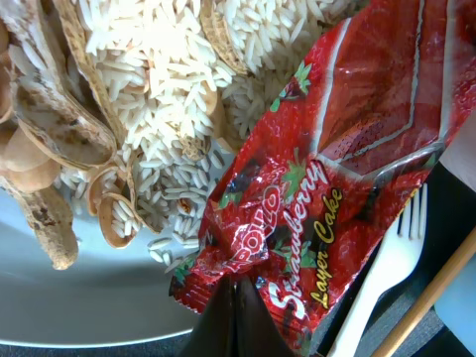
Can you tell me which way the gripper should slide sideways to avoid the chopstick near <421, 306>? left
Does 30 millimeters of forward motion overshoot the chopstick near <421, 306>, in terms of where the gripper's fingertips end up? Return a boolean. false
